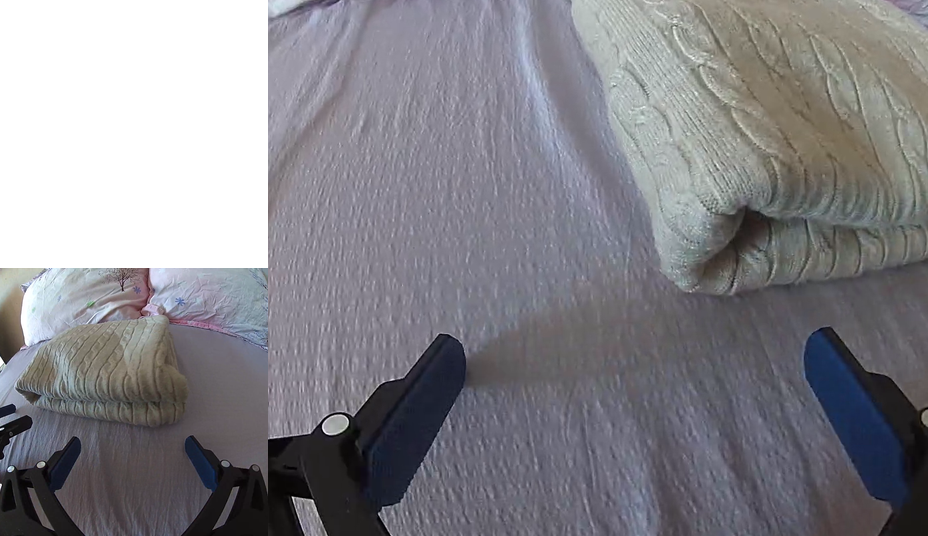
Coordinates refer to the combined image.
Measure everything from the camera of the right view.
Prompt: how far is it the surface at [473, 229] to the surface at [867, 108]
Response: 14.8 cm

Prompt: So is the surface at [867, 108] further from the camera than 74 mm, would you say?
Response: Yes

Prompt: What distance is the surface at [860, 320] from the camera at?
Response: 13.3 cm

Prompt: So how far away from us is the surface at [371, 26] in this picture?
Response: 21.6 cm

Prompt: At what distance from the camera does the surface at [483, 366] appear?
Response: 11.9 cm

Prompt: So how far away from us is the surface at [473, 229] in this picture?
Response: 14.0 cm

